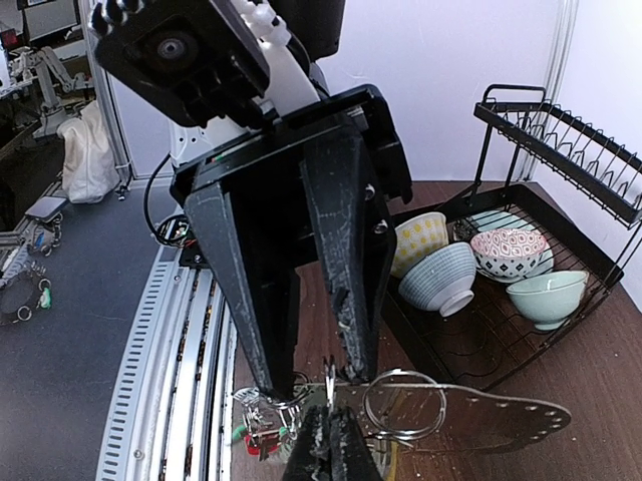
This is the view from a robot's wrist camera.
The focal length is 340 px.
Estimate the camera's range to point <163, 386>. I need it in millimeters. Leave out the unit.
362
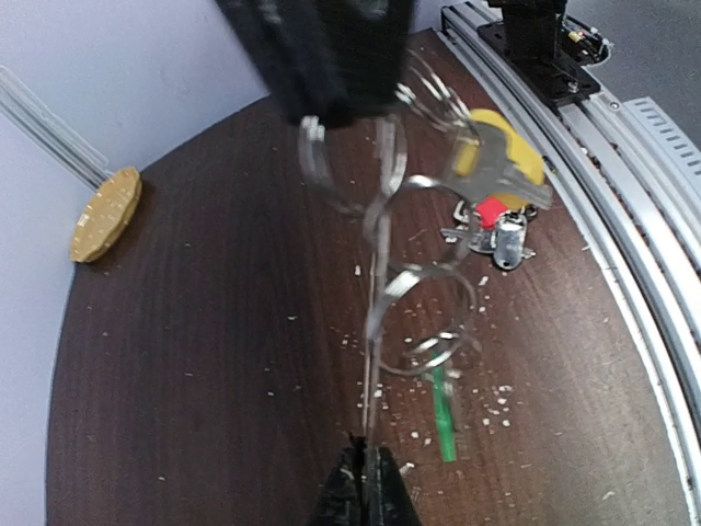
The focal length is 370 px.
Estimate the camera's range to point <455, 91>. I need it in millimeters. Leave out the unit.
372
